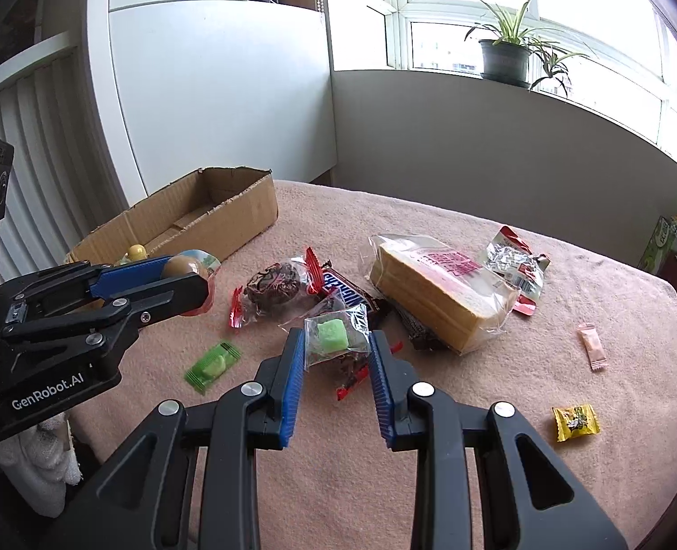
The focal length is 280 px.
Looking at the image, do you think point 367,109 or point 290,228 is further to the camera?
point 367,109

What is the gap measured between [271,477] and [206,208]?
38.3 cm

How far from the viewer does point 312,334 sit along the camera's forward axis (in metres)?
0.118

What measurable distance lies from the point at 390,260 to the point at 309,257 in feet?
0.243

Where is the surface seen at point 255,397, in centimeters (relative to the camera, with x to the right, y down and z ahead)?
(-2.5, 3.7, 7.4)

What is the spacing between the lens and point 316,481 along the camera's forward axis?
126 millimetres

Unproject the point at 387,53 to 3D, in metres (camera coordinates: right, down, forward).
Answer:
(0.257, -1.131, 1.059)

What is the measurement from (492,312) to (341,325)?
107 mm

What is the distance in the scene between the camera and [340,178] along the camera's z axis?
901mm

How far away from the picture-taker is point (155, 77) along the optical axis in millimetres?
276

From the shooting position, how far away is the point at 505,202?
2.188 feet

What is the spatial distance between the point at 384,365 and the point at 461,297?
0.316 ft

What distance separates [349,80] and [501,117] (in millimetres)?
444

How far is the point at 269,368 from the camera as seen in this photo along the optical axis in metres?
0.092

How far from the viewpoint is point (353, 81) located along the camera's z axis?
2.173 ft

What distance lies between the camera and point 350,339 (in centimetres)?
11.3

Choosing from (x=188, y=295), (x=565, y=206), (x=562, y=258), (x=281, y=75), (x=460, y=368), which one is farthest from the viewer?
(x=565, y=206)

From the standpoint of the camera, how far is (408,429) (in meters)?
0.069

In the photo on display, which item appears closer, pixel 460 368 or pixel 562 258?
pixel 460 368

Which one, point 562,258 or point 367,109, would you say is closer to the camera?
point 562,258

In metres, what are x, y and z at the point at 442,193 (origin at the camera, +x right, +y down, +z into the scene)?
(0.311, -0.240, 0.755)

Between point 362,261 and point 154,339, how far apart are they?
0.704 feet

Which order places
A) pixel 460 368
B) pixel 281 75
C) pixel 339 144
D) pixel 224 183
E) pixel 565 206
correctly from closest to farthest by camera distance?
pixel 460 368 < pixel 224 183 < pixel 281 75 < pixel 565 206 < pixel 339 144
